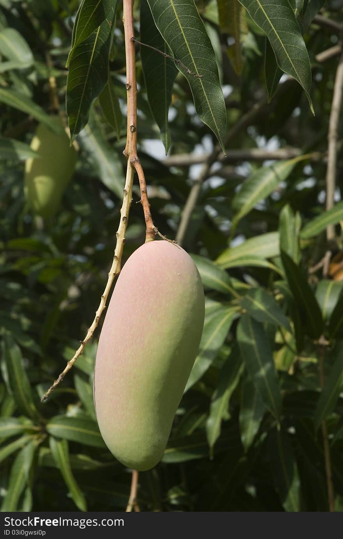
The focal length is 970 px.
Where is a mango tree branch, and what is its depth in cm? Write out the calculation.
Position in the image: (110, 281)
Edges: (43, 401), (132, 168)
Size in pixels = √((132 − 43)² + (401 − 168)²) = 249 px
Real size ≈ 15.8 cm
Distance = focal length × real size ÷ size in pixels = 970 × 15.8 ÷ 249 = 61.6 cm
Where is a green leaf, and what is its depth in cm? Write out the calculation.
Position in the image: (88, 74)
Edges: (71, 140), (112, 6)
Size in pixels = √((112 − 71)² + (140 − 6)²) = 140 px
Real size ≈ 10.5 cm
Distance = focal length × real size ÷ size in pixels = 970 × 10.5 ÷ 140 = 72.8 cm
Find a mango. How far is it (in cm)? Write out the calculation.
Position in the image: (147, 352)
Edges: (126, 465), (167, 242)
Size in pixels = √((167 − 126)² + (465 − 242)²) = 227 px
Real size ≈ 14.4 cm
Distance = focal length × real size ÷ size in pixels = 970 × 14.4 ÷ 227 = 61.5 cm
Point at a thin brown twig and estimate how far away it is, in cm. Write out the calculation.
Position in the image: (326, 439)
Edges: (319, 339), (330, 511)
Size in pixels = √((330 − 319)² + (511 − 339)²) = 172 px
Real size ≈ 17.1 cm
Distance = focal length × real size ÷ size in pixels = 970 × 17.1 ÷ 172 = 96.4 cm
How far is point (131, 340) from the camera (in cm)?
60.7
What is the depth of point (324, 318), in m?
1.073
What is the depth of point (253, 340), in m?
1.002
